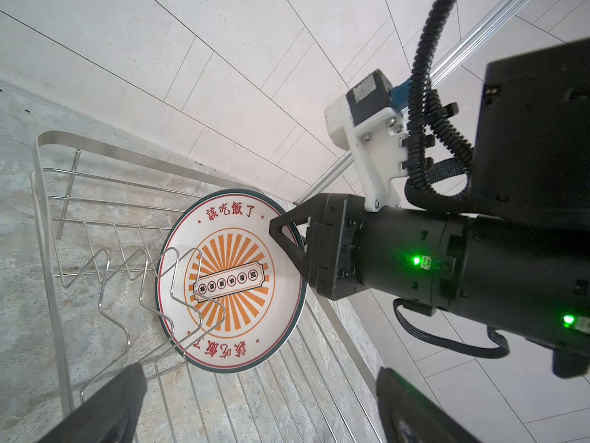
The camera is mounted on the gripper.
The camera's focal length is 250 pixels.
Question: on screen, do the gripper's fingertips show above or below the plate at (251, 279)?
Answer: In the photo, the gripper's fingertips are below the plate at (251, 279).

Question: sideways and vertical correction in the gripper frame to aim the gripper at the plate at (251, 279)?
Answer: It's 1.2 centimetres to the left and 8.0 centimetres down in the gripper's frame.

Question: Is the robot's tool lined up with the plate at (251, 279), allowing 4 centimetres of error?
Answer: No.

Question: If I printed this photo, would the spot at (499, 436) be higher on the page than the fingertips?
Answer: No.

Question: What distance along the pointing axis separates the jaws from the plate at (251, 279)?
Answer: I'd say 16.2 centimetres.

